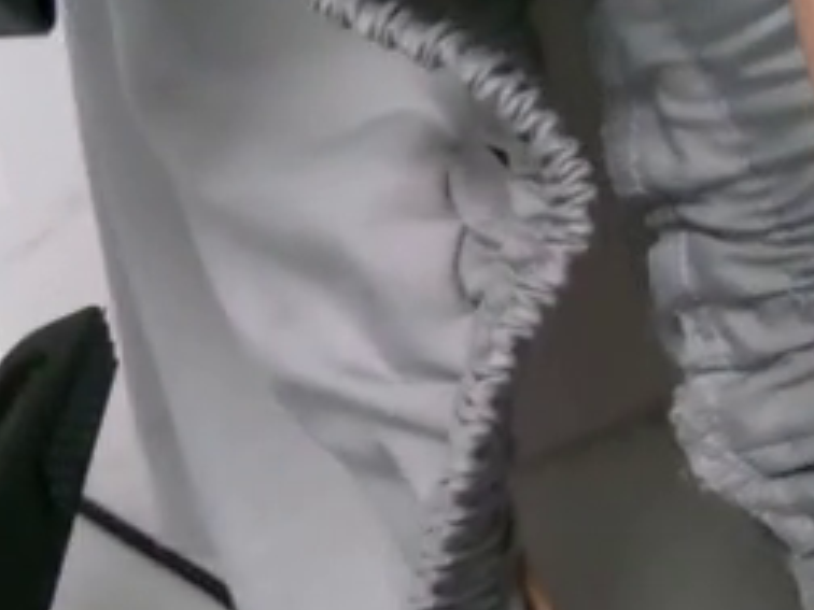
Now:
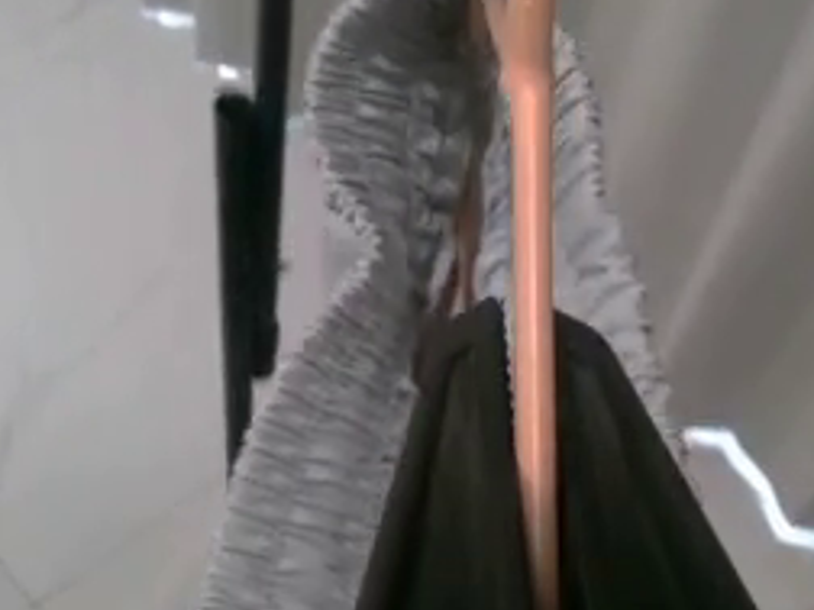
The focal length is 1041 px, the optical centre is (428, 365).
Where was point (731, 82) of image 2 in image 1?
out of view
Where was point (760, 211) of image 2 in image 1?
out of view
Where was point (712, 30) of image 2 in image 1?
out of view
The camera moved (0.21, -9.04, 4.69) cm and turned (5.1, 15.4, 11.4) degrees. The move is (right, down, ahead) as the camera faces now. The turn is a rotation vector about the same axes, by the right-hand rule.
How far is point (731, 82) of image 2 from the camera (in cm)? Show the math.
In image 1: out of view, so can't triangulate
Depth by eye ≈ 109.2 cm
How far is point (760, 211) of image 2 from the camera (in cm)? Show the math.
In image 1: out of view, so can't triangulate
Depth by eye ≈ 113.7 cm
